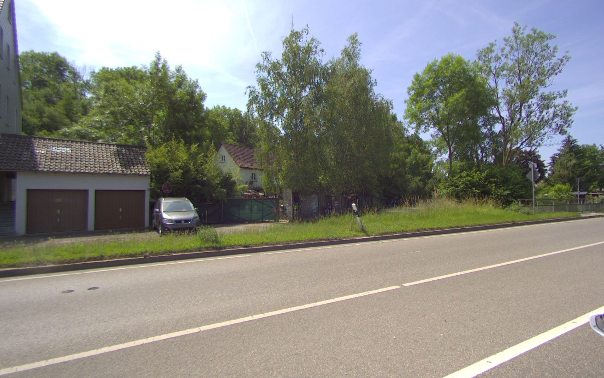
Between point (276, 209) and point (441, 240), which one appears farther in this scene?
point (276, 209)

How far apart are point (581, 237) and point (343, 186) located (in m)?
15.0

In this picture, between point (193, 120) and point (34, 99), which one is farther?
point (34, 99)

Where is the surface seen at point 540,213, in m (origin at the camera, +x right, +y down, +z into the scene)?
(13.61, 1.20, 17.85)

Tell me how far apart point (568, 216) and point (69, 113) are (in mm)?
69367

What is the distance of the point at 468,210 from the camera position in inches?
676

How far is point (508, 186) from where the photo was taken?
74.0ft

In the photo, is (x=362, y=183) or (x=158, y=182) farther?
(x=362, y=183)

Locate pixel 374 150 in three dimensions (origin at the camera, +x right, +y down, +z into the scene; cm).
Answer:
(497, -278, 2179)

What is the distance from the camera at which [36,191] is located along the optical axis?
50.3 feet

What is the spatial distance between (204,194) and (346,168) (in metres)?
9.90

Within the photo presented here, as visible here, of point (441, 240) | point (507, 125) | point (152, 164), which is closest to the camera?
point (441, 240)

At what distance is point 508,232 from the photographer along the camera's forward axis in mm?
11642

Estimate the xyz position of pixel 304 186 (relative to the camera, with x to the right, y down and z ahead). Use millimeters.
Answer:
(38, -300, 20914)

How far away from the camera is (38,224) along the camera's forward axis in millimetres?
15363

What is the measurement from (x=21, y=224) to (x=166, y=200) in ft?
22.2

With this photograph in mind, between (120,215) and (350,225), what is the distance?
44.9ft

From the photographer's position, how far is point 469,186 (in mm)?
23187

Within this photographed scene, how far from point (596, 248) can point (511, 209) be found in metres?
10.4

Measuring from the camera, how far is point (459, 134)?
1004 inches

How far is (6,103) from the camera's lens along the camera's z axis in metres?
18.6

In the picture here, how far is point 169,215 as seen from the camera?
559 inches

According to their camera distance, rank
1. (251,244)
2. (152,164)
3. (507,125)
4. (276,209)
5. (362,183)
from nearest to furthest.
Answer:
(251,244) → (152,164) → (276,209) → (362,183) → (507,125)
